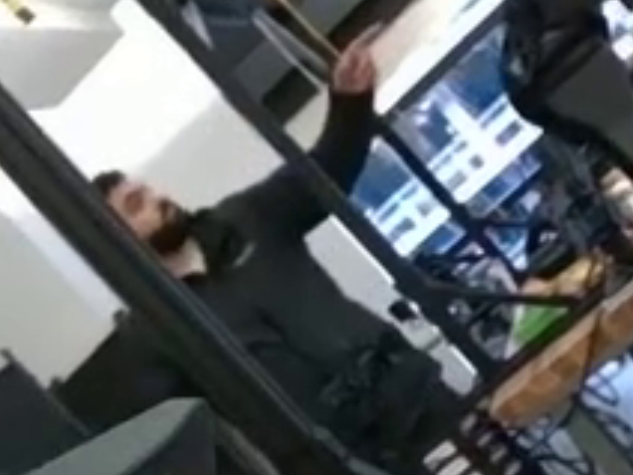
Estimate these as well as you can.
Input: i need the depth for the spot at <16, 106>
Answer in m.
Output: 0.77 metres
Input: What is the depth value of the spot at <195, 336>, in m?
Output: 0.74 metres
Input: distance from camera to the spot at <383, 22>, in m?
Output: 4.52 metres
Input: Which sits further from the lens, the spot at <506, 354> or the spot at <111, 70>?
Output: The spot at <111, 70>
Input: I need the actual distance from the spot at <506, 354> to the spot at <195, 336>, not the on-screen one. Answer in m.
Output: 1.33 metres
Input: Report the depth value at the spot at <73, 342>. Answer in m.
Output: 3.75 metres
